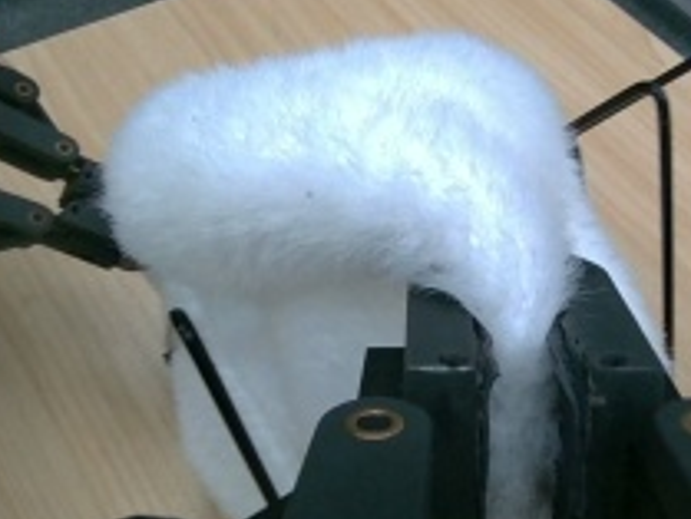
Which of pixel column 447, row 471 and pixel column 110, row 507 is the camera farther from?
Pixel column 110, row 507
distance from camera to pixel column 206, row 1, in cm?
About 46.8 centimeters
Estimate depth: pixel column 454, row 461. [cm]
About 8.0 centimeters
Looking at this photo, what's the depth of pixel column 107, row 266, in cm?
About 25.8 centimeters
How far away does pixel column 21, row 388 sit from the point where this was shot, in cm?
About 32.5 centimeters
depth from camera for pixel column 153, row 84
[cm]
About 42.9 centimeters
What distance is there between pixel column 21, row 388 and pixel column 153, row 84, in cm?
About 18.9 centimeters
